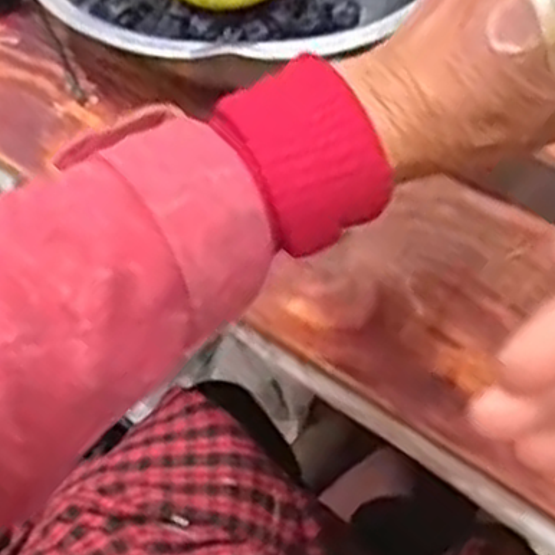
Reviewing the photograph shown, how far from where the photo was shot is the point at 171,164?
13.65 inches

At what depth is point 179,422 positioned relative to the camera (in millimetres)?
697

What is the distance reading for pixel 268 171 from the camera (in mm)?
342

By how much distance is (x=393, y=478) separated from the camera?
1.080 meters

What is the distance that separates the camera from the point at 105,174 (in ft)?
1.128

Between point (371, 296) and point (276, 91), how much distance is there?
14.9 cm

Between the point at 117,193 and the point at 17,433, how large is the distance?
85 mm

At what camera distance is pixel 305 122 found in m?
0.349

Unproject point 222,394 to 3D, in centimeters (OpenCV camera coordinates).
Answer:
(-4.1, 8.8, 75.1)

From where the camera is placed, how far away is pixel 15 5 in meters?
0.559

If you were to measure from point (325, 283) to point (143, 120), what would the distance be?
0.148m

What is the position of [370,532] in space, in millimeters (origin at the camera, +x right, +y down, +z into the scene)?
(95, 260, 1007)

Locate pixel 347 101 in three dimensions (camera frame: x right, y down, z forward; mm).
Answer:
(24, -59, 350)

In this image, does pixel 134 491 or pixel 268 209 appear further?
pixel 134 491

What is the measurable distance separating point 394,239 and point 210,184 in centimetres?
18.2

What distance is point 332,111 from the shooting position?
0.349m

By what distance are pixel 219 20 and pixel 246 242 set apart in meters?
0.220

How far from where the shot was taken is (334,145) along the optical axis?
34.6cm

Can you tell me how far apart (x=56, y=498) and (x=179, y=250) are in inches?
14.51

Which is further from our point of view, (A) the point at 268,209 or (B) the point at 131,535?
(B) the point at 131,535
